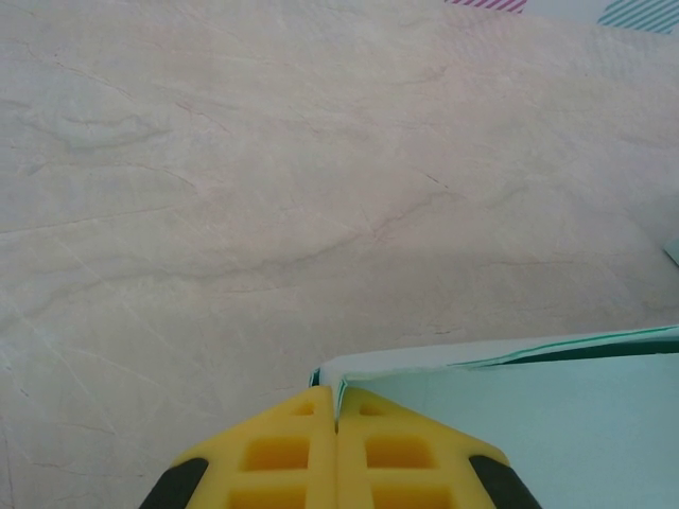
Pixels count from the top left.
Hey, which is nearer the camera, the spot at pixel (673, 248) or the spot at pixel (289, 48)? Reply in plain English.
The spot at pixel (673, 248), I think.

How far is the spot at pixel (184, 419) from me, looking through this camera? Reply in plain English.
The depth is 8 in.

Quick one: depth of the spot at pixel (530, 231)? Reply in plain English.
Looks like 11 in.

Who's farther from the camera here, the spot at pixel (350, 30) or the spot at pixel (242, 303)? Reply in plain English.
My answer is the spot at pixel (350, 30).

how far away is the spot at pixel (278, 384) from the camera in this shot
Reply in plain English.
Its depth is about 8 in.

